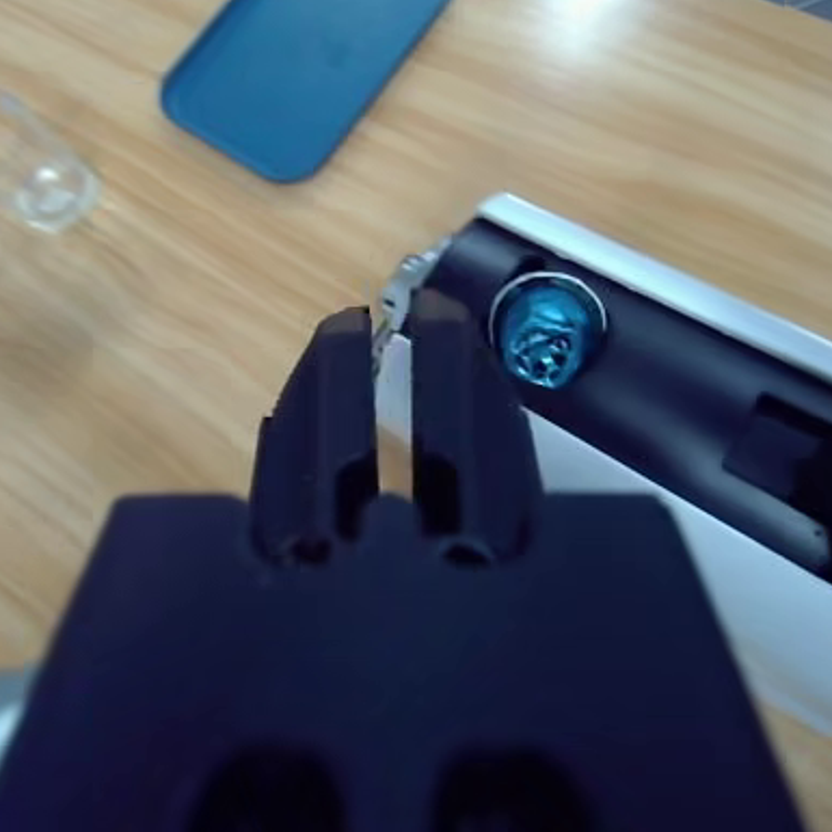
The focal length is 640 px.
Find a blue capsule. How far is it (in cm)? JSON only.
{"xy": [549, 318], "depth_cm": 19.4}
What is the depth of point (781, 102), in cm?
44.4
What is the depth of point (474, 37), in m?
0.509
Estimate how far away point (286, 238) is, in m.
0.484
